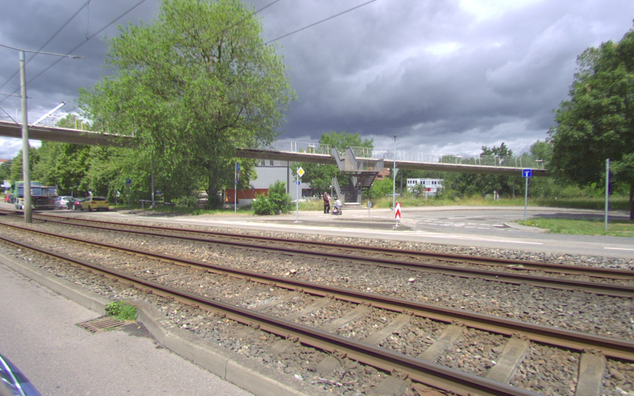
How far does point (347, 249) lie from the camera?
966cm

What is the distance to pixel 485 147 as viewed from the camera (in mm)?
65182

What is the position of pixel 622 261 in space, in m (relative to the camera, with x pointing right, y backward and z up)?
(5.58, -6.98, -1.14)

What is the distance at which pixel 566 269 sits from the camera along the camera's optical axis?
22.1ft

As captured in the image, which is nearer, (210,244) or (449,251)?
(449,251)

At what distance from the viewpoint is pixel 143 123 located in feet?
91.6

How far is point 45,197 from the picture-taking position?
3635 centimetres

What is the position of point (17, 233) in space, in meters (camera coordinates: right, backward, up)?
(-13.87, -16.40, -1.60)

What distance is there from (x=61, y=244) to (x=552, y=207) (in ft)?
120

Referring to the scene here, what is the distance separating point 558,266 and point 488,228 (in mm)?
12754

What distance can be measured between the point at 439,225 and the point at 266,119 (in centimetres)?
1841

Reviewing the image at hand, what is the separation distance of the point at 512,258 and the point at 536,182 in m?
60.6

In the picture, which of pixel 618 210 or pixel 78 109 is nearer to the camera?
pixel 78 109

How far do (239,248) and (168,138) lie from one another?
936 inches

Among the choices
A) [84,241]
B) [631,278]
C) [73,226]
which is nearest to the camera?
[631,278]

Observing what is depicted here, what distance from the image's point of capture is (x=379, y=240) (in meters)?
11.9

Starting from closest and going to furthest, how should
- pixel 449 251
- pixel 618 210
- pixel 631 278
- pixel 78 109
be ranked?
pixel 631 278 < pixel 449 251 < pixel 78 109 < pixel 618 210

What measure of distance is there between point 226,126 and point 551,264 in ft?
92.4

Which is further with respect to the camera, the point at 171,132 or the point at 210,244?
the point at 171,132

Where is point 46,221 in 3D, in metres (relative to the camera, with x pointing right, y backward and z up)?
(-18.44, -24.23, -1.55)

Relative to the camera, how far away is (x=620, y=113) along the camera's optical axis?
70.9 ft

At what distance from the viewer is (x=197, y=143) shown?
30.6 meters

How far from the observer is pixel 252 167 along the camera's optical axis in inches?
2267
